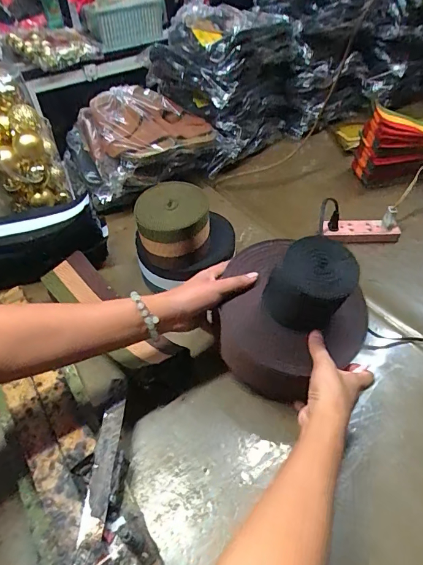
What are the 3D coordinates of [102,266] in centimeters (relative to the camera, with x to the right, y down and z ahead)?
(-19.3, -2.9, 69.8)

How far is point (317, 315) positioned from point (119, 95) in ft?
2.369

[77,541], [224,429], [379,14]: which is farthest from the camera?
[379,14]

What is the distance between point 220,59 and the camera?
0.795 m

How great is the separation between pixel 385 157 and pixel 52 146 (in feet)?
2.256

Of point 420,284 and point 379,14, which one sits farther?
point 379,14

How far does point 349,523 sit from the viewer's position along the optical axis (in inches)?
17.05

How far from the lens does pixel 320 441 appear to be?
13.97 inches

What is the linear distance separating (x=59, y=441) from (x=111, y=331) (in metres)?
0.154

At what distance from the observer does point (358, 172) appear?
0.943 meters

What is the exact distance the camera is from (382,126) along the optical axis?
0.809 metres

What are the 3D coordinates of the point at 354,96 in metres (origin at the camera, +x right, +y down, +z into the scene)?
(0.422, -0.549, 1.171)

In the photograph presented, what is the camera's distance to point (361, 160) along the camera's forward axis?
2.992ft

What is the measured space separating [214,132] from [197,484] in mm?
670

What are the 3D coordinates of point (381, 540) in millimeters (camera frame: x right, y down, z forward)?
(181, 275, 423)

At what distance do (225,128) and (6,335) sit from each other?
70.1 cm

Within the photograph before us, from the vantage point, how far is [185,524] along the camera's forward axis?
0.443 metres

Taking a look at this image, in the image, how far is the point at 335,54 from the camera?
1007 millimetres

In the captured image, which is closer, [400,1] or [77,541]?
[77,541]

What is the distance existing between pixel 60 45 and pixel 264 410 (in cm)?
157.5

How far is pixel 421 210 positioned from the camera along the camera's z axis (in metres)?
0.837

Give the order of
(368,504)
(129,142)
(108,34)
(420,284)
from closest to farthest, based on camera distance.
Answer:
(368,504)
(420,284)
(129,142)
(108,34)
